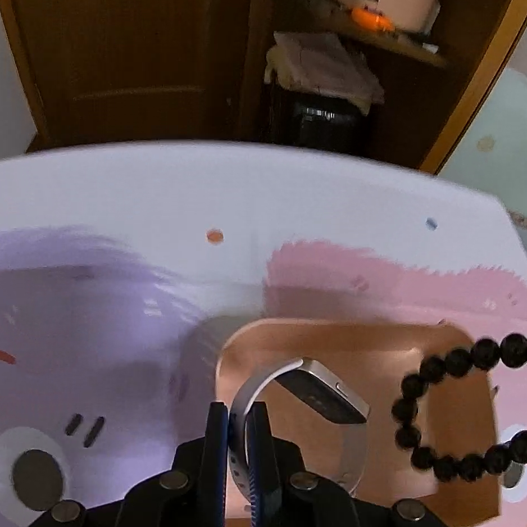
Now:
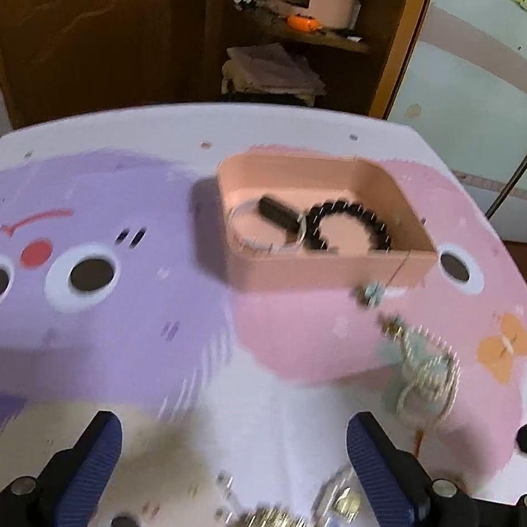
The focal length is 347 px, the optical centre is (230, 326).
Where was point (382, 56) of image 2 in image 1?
[462, 77]
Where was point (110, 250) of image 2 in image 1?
[58, 445]
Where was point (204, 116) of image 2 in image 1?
[222, 171]
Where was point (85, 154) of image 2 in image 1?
[41, 234]
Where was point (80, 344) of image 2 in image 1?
out of view
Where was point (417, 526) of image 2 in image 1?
on the gripper
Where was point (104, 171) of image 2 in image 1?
[61, 278]
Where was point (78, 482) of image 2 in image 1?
on the gripper
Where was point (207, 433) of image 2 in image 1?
out of view
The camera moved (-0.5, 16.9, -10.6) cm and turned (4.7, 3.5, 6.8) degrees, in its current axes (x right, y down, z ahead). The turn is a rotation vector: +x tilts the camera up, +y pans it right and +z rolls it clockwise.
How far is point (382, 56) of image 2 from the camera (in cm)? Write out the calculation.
Same point in image 1: (462, 77)
Lens distortion: too large to triangulate
Estimated depth ≈ 60.4 cm
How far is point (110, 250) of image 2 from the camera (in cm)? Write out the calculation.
Same point in image 1: (58, 445)
Lens distortion: too large to triangulate
Estimated depth ≈ 28.4 cm
